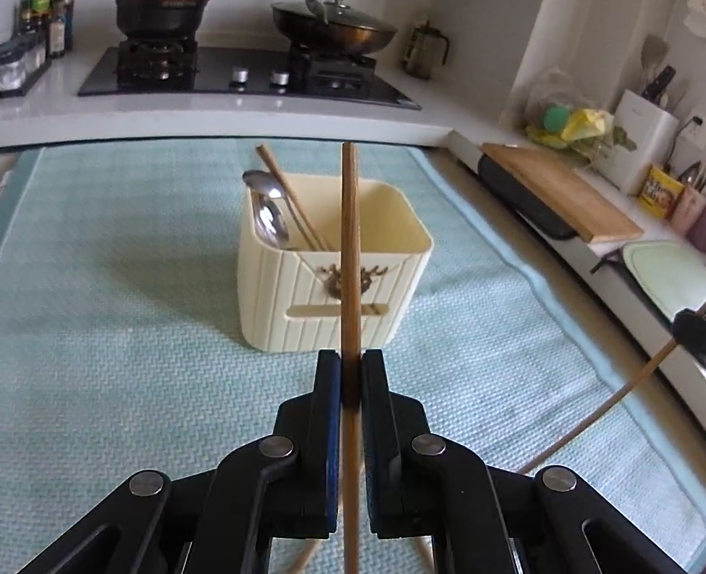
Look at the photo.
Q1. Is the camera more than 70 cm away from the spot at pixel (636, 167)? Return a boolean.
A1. true

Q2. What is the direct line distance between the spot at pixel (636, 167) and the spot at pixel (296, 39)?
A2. 89.4 cm

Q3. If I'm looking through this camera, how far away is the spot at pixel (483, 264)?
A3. 60.4 cm

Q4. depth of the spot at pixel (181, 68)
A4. 77.5 cm

